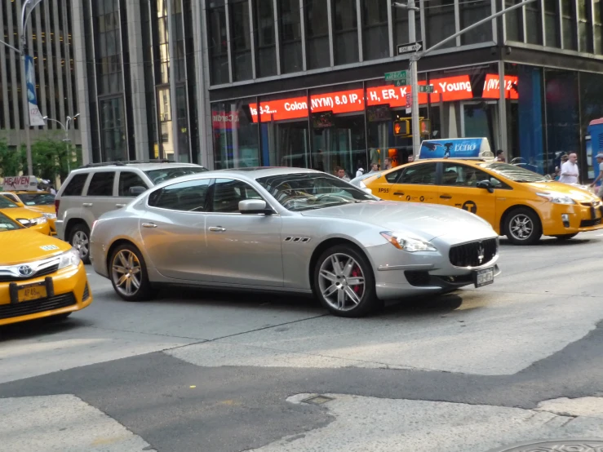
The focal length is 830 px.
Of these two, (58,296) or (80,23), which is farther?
(80,23)

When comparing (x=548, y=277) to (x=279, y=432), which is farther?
(x=548, y=277)

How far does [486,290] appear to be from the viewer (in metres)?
9.23

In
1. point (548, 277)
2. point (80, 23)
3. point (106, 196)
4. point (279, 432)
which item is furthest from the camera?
point (80, 23)

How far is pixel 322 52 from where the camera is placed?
34.6 m

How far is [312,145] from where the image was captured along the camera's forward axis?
116ft

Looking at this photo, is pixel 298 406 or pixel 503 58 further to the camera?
pixel 503 58

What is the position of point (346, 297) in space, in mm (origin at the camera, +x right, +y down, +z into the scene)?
(435, 691, 8039)

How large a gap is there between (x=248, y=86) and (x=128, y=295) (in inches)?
1111

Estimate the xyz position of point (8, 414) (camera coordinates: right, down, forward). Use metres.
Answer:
(-1.91, 1.23, 5.41)

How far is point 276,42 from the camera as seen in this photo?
36219 millimetres

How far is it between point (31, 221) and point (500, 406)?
14.3 m

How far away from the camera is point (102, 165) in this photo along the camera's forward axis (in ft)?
51.4

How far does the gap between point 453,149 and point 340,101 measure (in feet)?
36.1

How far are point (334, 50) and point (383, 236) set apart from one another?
27.3m

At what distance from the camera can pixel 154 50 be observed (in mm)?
46125

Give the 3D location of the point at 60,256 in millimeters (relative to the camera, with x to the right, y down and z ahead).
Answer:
(-2464, 313, 8500)

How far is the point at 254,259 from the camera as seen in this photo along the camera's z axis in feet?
28.6

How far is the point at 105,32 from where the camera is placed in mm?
49031

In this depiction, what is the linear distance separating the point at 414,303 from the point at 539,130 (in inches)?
986

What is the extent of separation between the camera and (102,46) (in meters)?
49.3

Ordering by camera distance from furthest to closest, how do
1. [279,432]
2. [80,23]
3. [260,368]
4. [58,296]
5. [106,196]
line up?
[80,23] → [106,196] → [58,296] → [260,368] → [279,432]

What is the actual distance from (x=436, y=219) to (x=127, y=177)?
317 inches
